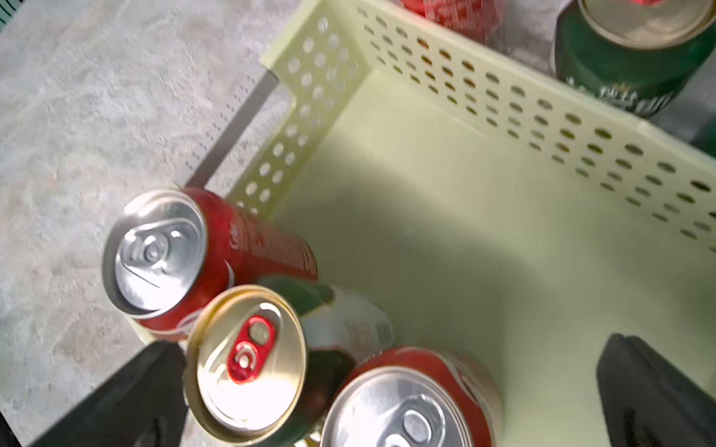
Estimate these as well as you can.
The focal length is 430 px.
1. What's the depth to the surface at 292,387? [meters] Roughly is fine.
0.16 meters
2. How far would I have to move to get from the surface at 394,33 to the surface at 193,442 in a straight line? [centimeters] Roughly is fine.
27 centimeters
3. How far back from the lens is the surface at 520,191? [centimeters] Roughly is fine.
26 centimeters
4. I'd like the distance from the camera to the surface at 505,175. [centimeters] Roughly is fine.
26 centimeters
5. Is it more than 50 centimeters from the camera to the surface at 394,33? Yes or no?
no
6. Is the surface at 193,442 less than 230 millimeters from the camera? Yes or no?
no
